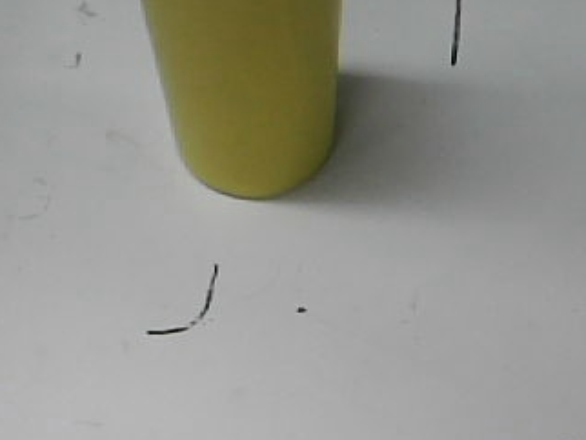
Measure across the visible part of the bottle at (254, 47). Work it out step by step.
Actual span ≈ 5.9 cm
Edge pixels: (153, 47), (339, 47)
Span in the image = 339 - 153 = 186 px
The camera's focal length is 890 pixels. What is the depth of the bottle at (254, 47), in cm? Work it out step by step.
Distance from the camera = focal length × actual span / span in the image = 890 × 5.9 / 186 = 28.2 cm
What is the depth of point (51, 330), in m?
0.325
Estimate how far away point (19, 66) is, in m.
0.368
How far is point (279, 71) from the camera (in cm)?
28.0
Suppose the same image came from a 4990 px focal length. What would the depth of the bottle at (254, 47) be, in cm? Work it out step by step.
Distance from the camera = focal length × actual span / span in the image = 4990 × 5.9 / 186 = 158.3 cm
